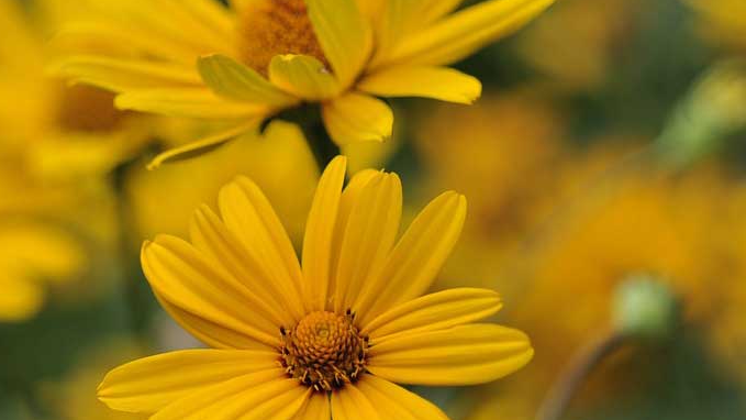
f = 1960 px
Q1. How far off is the flower disk florets at (277, 30) from whoever took this picture (centimeters)? Number only.
A1. 26.3

